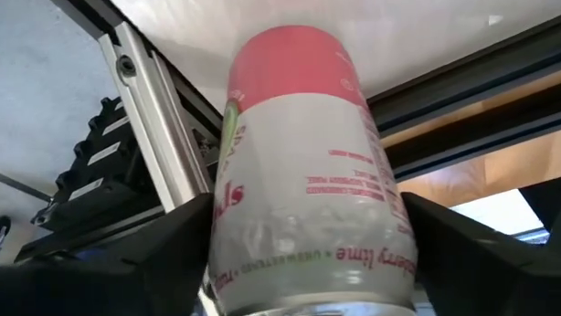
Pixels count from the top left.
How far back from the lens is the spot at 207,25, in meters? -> 0.149 m
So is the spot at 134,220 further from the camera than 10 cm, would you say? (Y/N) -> Y
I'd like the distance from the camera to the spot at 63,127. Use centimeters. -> 117.3 cm
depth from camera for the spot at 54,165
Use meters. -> 1.351 m
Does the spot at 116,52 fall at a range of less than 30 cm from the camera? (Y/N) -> Y
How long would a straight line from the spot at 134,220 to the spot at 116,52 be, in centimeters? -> 17.4 cm
